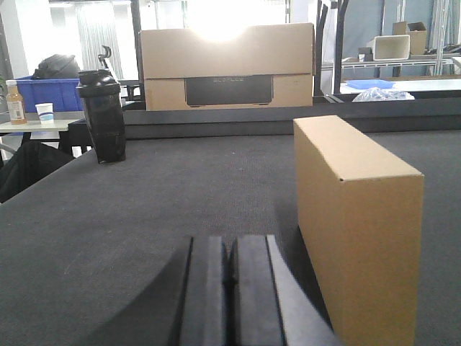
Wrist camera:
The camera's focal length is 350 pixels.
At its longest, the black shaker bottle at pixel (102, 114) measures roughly 20.2cm.
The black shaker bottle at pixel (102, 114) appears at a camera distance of 76.4cm.
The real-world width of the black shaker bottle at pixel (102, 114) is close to 7.6cm.
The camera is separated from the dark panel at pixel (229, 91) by 98.0cm.
